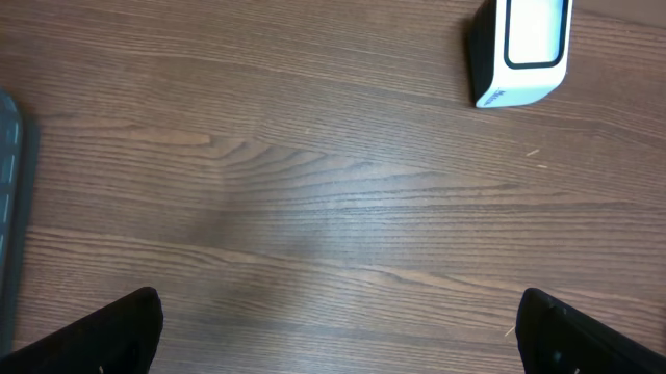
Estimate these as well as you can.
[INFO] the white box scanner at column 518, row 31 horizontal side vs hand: Right
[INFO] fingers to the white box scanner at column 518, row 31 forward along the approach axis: 0.326 m
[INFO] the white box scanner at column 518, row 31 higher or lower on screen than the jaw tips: Higher
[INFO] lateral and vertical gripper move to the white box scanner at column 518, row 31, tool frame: Right: 0.197 m / up: 0.065 m
